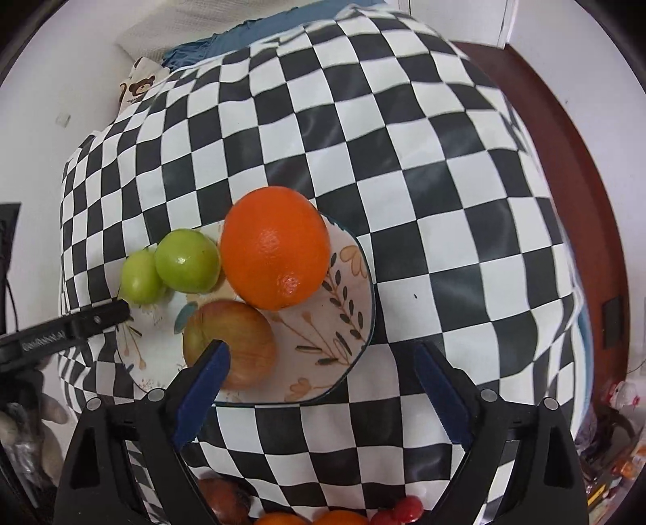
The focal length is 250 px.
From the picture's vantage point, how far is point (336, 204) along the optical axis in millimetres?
200

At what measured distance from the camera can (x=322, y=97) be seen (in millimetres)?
192

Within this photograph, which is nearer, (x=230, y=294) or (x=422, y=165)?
(x=422, y=165)

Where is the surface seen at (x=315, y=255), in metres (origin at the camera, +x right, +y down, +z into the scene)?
(-0.003, -0.011, 0.154)

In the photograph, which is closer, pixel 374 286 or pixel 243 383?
pixel 243 383

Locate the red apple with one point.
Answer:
(232,343)

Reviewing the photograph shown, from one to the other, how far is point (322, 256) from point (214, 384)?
10.1 centimetres

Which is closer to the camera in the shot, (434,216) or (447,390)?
(447,390)

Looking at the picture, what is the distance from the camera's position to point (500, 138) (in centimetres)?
14.8

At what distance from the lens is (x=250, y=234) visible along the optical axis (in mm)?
144

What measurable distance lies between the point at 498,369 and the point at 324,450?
14.3 cm

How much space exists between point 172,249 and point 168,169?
0.111 meters

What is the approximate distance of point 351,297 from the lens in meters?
0.182

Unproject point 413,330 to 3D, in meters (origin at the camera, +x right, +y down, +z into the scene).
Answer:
(0.063, 0.038, 0.158)

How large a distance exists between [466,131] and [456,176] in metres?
0.047

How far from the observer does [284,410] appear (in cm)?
17.2

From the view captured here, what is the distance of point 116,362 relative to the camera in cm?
20.8

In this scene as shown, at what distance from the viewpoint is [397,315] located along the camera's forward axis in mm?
166

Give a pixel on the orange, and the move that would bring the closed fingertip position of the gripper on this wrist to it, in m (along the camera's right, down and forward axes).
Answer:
[275, 247], offset (-0.027, -0.052, 0.014)

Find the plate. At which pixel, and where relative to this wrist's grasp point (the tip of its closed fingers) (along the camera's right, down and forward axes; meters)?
(347,323), offset (0.019, 0.000, 0.050)
